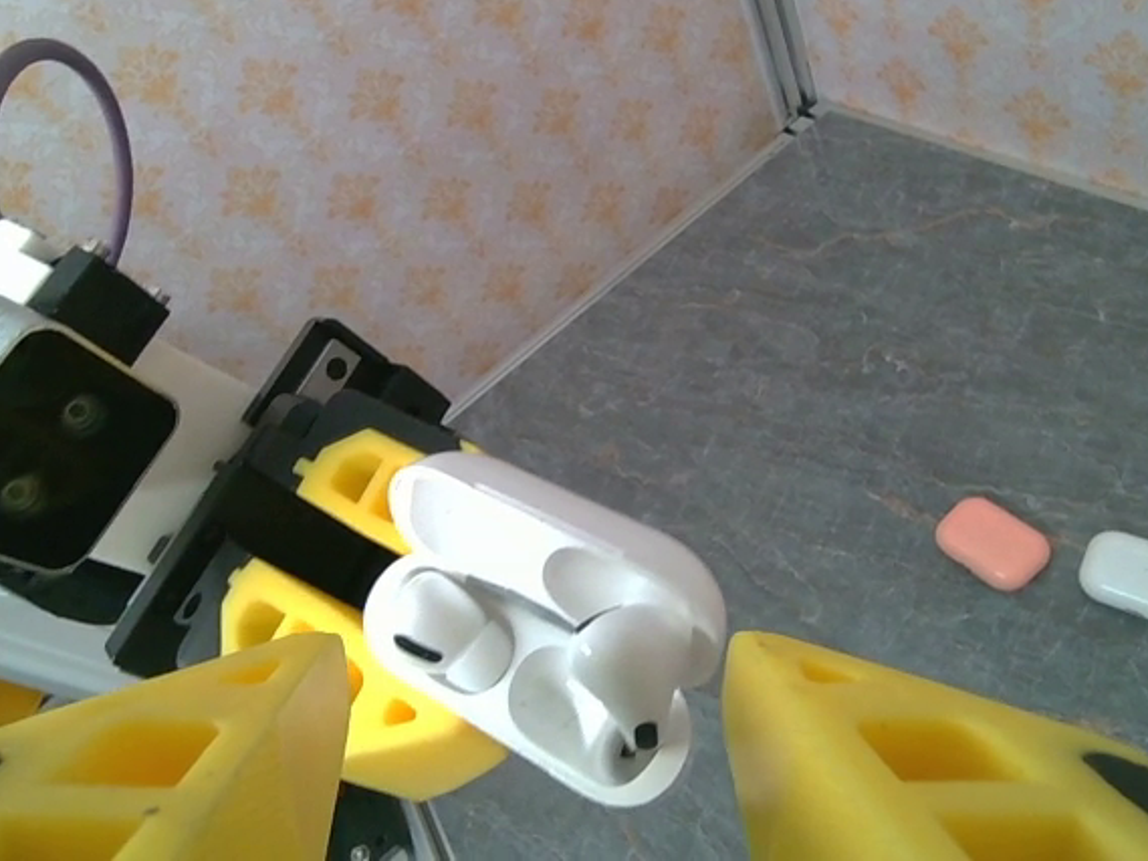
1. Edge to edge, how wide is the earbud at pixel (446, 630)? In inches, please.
Approximately 0.5 in.
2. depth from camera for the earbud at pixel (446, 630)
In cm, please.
Approximately 12.7 cm.
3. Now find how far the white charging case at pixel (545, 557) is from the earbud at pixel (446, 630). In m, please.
Approximately 0.021 m.
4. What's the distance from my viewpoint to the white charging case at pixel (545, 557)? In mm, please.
Approximately 121 mm.
